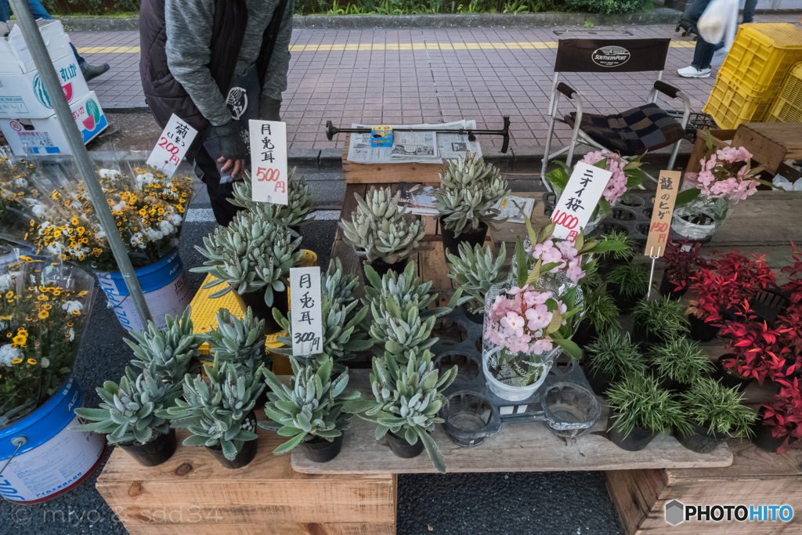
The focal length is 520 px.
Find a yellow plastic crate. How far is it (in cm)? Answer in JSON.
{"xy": [233, 306], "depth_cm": 134.5}
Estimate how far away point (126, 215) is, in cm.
135.6
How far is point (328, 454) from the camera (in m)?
0.938
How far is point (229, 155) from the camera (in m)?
1.470
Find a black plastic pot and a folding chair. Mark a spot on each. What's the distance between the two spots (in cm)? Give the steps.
Black plastic pot: pixel (153, 449), depth: about 94.3 cm
Folding chair: pixel (617, 124), depth: about 213.9 cm
Difference across the image: about 162.7 cm
Depth difference = 213.9 - 94.3 = 119.6 cm
Total distance = sqrt(difference across the image^2 + depth difference^2) = sqrt(162.7^2 + 119.6^2) = 201.9 cm
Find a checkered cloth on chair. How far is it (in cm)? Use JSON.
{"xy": [631, 129], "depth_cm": 209.2}
